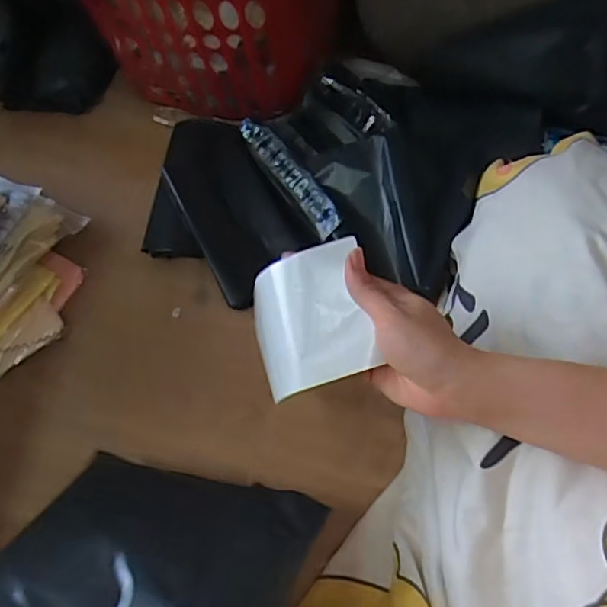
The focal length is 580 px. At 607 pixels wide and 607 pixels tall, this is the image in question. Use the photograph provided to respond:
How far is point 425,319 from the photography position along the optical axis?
397 mm

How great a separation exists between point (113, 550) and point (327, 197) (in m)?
0.426

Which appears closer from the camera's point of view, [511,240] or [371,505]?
[511,240]

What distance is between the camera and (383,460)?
0.576 m

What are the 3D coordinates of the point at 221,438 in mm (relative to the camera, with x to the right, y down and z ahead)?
(-84, 138, 600)

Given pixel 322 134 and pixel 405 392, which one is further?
pixel 322 134

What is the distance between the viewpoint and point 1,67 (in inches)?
33.57

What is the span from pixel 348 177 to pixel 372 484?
34.6 cm

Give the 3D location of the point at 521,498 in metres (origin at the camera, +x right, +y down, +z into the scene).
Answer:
(0.160, 0.143, 0.422)

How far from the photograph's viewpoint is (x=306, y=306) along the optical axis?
0.441 metres

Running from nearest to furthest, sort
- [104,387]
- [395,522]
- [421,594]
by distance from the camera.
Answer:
[421,594] < [395,522] < [104,387]

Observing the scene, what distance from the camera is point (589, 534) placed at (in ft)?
1.210

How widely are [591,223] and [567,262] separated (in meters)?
0.034

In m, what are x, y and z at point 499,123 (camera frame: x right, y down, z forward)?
(0.226, -0.207, 0.669)

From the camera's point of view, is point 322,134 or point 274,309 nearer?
point 274,309

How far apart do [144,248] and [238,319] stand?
0.148 m

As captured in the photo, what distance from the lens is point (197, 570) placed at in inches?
15.95

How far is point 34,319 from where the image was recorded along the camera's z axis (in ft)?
2.171

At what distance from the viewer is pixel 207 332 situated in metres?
0.666

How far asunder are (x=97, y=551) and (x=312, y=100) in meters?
0.541

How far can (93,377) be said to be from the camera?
64.9cm

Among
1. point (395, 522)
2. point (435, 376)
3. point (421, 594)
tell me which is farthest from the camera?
point (395, 522)

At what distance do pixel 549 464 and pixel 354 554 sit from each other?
0.215 metres
